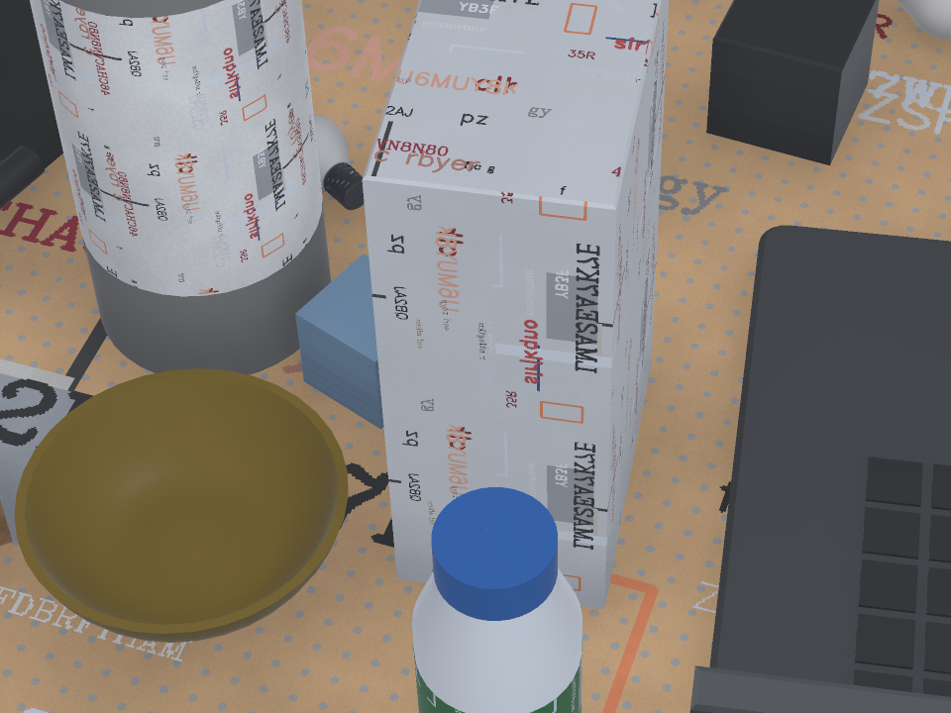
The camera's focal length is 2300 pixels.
Input: Looking at this photo, what's the depth of the point at column 831, row 253 (centimeters)? Number only.
Output: 74.0
Input: Looking at this photo, what's the depth of the box seen at column 518, row 263 (centimeters)? Number only.
Output: 56.2
Input: Looking at this photo, what's the depth of the point at column 398, row 235 (centimeters)? Number only.
Output: 56.2
